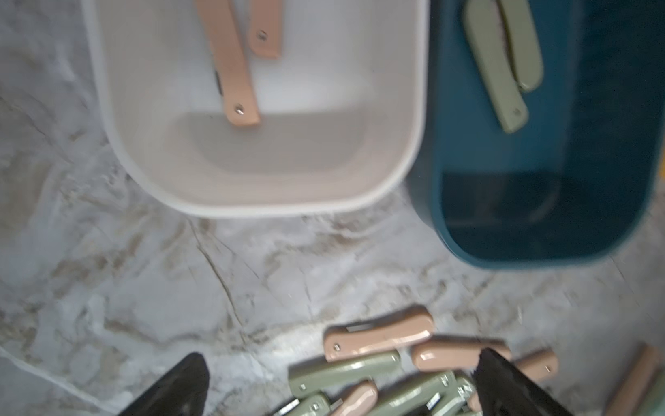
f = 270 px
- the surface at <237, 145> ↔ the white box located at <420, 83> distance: 13.1 cm
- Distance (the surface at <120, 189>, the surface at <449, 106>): 25.4 cm
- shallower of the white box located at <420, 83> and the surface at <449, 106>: the white box located at <420, 83>
